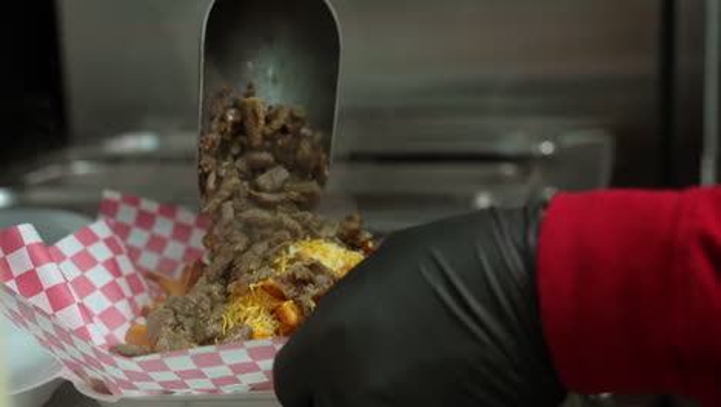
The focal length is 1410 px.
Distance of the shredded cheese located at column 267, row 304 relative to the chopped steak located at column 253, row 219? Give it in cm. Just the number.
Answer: 7.0
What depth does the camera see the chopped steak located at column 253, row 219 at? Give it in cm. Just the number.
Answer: 80.7
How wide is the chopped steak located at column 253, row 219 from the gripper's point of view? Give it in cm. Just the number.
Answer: 9.4
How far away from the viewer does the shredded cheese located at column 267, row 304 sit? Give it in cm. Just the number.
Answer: 75.5
